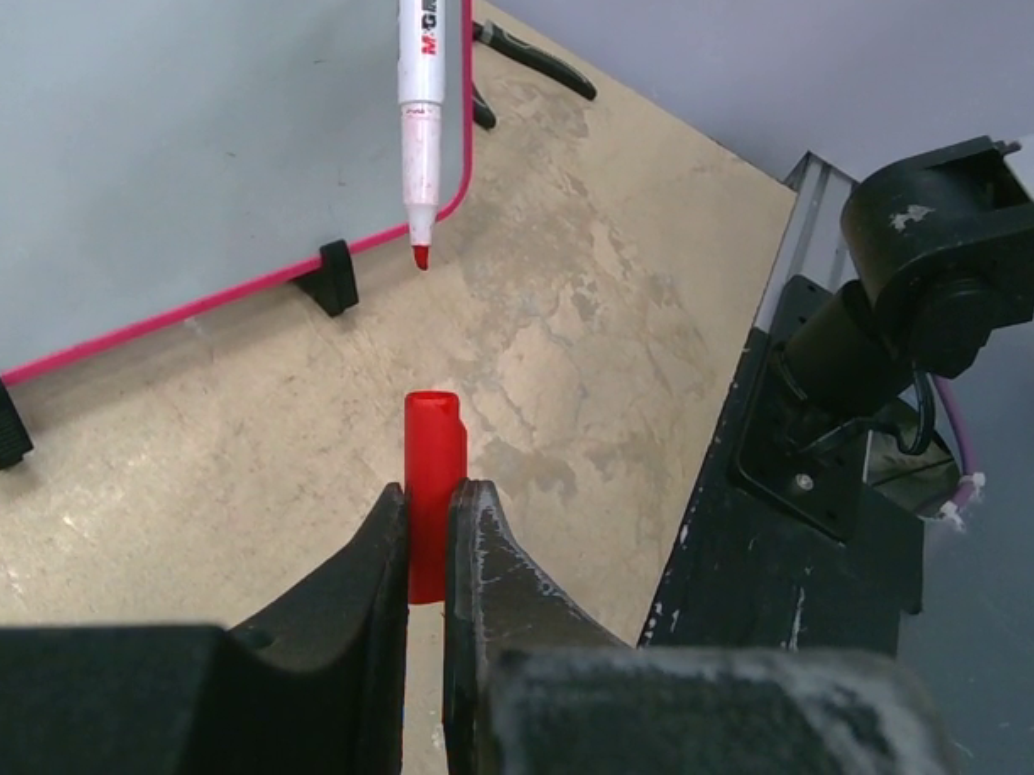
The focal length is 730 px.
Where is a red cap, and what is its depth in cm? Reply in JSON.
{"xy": [434, 435], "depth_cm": 14.2}
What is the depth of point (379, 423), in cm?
32.3
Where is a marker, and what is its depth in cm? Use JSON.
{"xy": [429, 80], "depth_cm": 14.4}
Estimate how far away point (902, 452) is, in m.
0.40
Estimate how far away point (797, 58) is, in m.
0.59
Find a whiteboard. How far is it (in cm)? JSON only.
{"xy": [170, 148], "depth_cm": 26.5}
